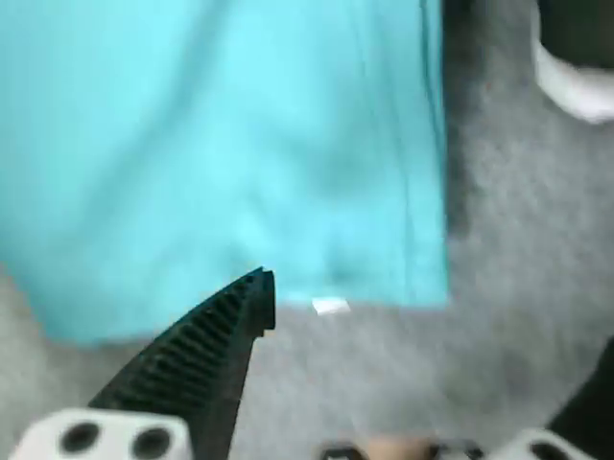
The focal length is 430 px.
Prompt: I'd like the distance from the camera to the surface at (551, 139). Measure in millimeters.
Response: 154 millimeters

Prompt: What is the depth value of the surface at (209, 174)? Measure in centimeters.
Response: 17.0 centimeters

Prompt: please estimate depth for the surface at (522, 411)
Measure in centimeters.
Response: 20.1 centimeters

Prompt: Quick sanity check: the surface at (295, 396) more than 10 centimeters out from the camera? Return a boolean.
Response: true

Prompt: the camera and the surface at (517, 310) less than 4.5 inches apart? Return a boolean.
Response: false

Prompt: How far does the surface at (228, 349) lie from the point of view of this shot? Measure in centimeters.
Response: 9.9 centimeters

